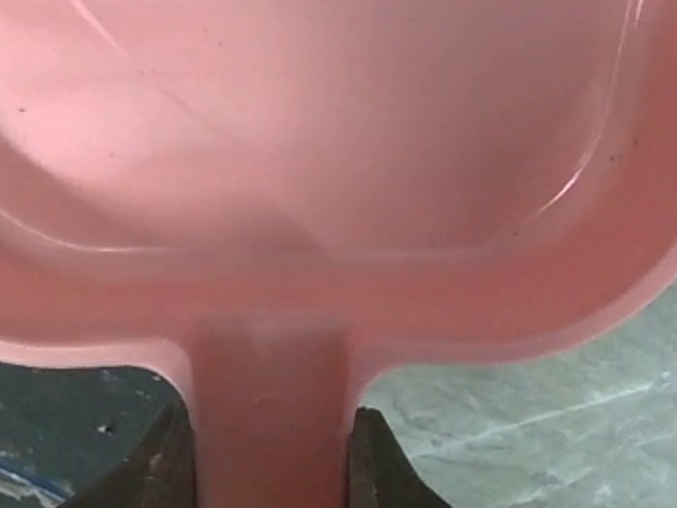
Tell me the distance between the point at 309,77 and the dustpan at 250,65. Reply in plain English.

The 3D distance between the point at 309,77 and the dustpan at 250,65 comes to 1.0 centimeters.

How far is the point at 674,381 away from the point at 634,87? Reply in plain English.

The distance separating the point at 674,381 and the point at 634,87 is roughly 12.7 centimeters.

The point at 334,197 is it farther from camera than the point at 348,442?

Yep

